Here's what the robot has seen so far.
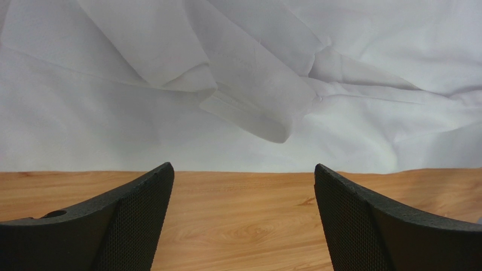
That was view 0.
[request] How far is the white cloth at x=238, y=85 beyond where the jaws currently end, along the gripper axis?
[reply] The along-axis distance from the fingertips to the white cloth at x=238, y=85 works out to 55 millimeters.
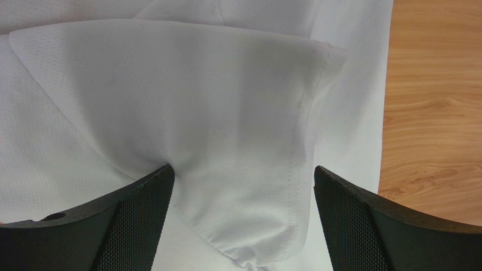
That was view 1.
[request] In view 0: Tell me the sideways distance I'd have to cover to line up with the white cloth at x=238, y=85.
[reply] The side-to-side move that centers the gripper on the white cloth at x=238, y=85 is 4 millimeters left.
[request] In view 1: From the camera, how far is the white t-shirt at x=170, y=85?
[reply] From where the picture was taken, the white t-shirt at x=170, y=85 is about 121 millimeters away.
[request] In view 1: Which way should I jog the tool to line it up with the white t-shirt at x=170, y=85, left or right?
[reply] To center on the white t-shirt at x=170, y=85, the arm must translate left.
